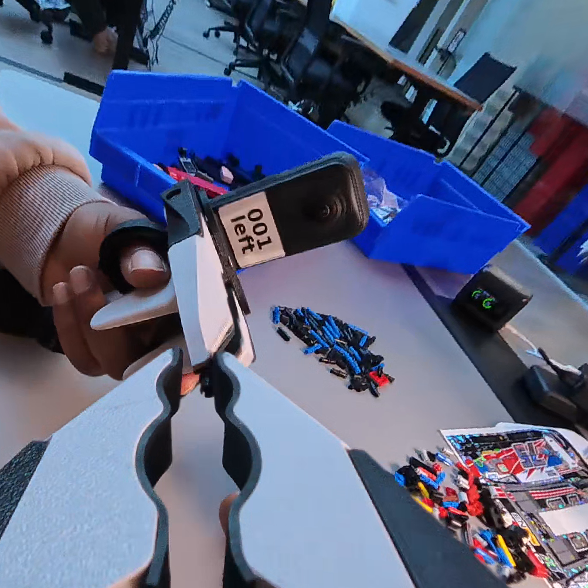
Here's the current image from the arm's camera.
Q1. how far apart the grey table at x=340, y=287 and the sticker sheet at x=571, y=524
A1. 32.9 cm.

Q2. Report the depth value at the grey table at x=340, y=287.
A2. 60.4 cm.

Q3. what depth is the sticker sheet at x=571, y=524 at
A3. 42.8 cm.

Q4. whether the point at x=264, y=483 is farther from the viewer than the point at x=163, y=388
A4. No.

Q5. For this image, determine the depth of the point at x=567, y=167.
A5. 510.2 cm.

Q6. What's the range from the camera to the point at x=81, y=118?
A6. 63.0 cm.

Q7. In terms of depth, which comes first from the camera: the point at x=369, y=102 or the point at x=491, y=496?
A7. The point at x=491, y=496.

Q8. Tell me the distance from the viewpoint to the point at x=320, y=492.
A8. 8.1 cm.

